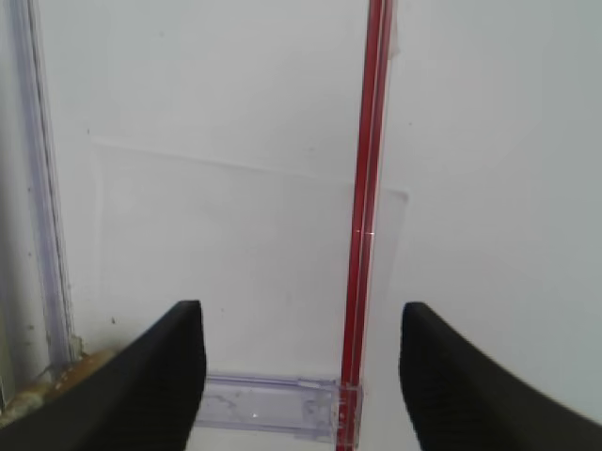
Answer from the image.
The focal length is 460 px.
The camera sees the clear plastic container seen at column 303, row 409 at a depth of 0.266 m.
